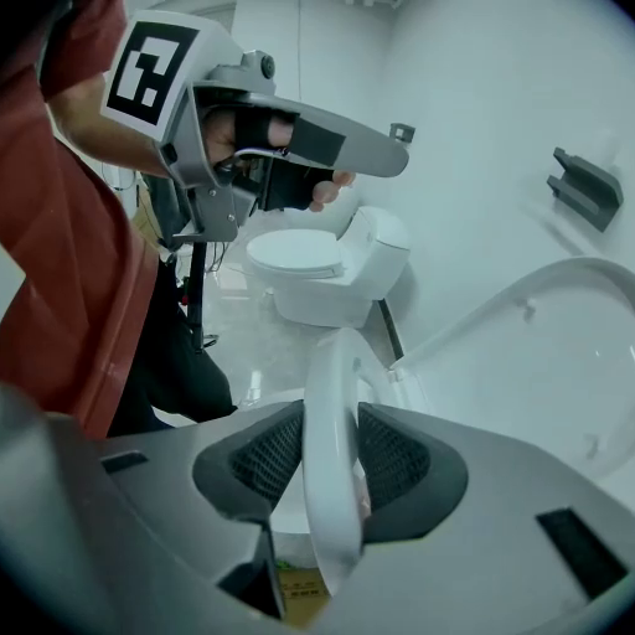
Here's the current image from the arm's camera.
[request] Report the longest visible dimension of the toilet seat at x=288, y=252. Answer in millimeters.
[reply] Probably 390mm.
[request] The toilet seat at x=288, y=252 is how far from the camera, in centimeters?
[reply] Depth: 75cm.
